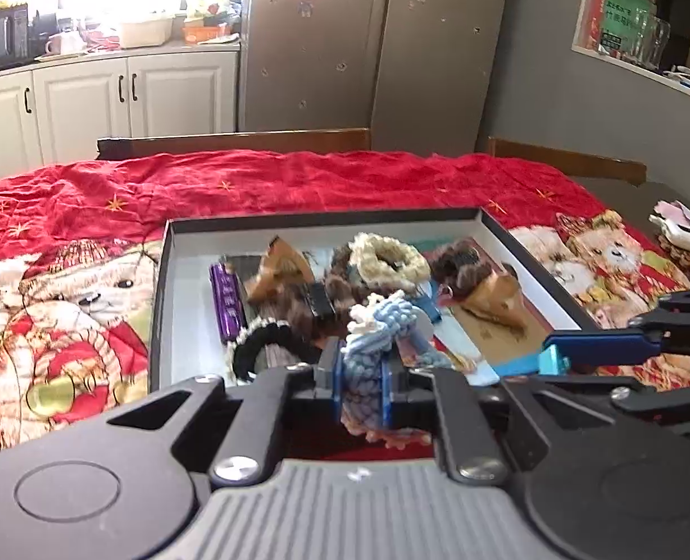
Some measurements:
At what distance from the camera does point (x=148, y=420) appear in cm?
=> 8.2
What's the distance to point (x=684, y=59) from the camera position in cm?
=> 125.1
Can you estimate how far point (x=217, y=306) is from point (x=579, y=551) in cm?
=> 29.0
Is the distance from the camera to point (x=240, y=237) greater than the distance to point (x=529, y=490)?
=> yep
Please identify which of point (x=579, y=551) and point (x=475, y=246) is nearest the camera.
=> point (x=579, y=551)
